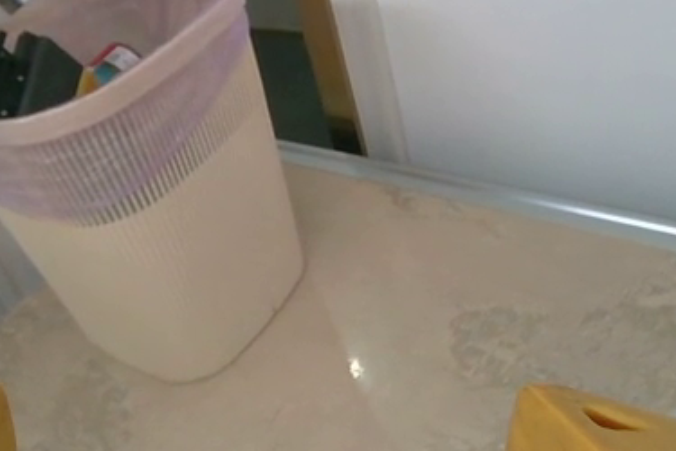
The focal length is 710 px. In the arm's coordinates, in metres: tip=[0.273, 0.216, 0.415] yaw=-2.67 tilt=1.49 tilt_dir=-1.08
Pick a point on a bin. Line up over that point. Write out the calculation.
Bin: at (161, 230)
Going straight down, the gripper lands: below the picture
Error right in the picture ≈ -0.142 m
Error up in the picture ≈ 0.365 m
Picture right, in the arm's axes = (cos(yaw), sin(yaw)) = (cos(-2.67), sin(-2.67)) = (-0.891, -0.454)
Picture up, in the arm's axes = (-sin(yaw), cos(yaw)) = (0.454, -0.891)
Move = error right * picture right + error up * picture up = -0.142 * (-0.891, -0.454) + 0.365 * (0.454, -0.891) = (0.292, -0.261) m
Goal = tip + move = (0.273, 0.216) + (0.292, -0.261) = (0.565, -0.045) m
Distance to move = sqrt(0.292^2 + (-0.261)^2) = 0.392 m
Lined up to begin with (within 0.02 m)? 0.392 >= 0.02, so no
